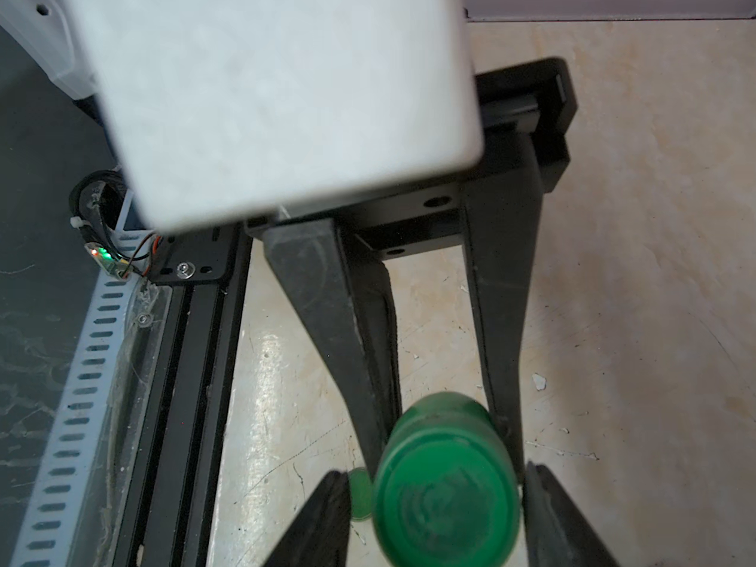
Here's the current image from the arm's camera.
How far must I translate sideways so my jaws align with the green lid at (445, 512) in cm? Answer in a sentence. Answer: My estimate is 0.2 cm right.
